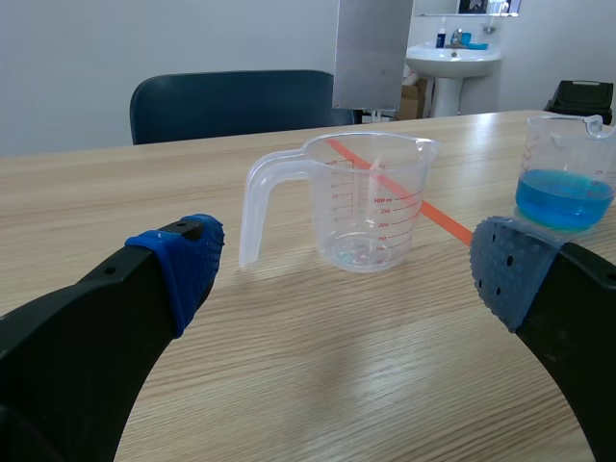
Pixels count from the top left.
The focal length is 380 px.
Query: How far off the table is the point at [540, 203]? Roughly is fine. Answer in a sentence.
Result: Its height is 25mm.
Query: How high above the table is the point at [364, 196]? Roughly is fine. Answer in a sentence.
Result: Its height is 69mm.
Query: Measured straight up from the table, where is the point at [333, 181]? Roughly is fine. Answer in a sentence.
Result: It's 76mm up.
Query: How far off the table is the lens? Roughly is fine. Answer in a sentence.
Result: The camera is at 169mm.
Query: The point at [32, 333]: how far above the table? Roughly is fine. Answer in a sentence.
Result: Its height is 126mm.
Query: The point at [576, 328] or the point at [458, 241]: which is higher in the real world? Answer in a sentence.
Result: The point at [576, 328] is higher.
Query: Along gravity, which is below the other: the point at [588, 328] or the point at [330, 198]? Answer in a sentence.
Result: The point at [330, 198] is lower.
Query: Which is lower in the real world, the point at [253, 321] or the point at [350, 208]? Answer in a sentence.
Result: It's the point at [253, 321].
